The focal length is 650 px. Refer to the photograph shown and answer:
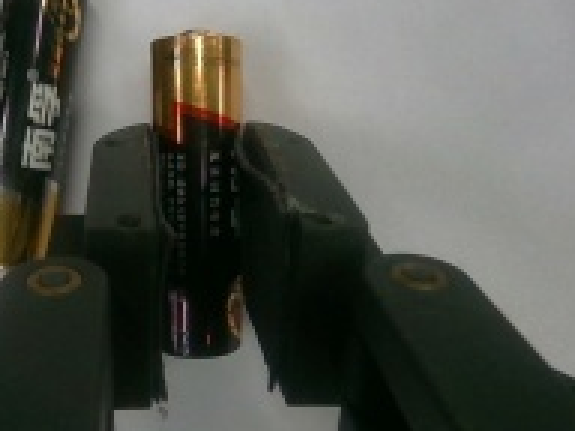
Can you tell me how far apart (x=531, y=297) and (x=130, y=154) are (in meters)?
0.070

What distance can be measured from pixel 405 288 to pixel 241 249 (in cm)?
2.8

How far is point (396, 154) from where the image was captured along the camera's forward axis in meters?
0.114

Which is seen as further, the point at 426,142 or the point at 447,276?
the point at 426,142

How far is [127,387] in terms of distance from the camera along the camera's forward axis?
0.249 ft

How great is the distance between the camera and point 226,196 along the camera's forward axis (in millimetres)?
94

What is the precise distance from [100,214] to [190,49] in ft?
0.098

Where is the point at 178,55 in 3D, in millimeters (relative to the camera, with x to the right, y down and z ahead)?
(-16, -23, 91)

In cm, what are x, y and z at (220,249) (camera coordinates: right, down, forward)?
(-1.0, 0.5, 9.4)

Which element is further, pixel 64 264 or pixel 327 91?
pixel 327 91

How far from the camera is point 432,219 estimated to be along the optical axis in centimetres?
11.5

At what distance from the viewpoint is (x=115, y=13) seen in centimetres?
11.0

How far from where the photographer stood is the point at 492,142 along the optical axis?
0.114 meters

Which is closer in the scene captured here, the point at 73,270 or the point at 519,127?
the point at 73,270

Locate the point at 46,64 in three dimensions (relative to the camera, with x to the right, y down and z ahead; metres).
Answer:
(-0.039, -0.025, 0.099)

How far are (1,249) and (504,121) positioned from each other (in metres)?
0.085

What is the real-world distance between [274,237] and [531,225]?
0.053 metres

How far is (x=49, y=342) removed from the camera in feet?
0.195

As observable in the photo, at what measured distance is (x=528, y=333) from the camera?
11.7 centimetres

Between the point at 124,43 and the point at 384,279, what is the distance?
0.064 metres

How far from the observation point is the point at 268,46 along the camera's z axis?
0.111 metres
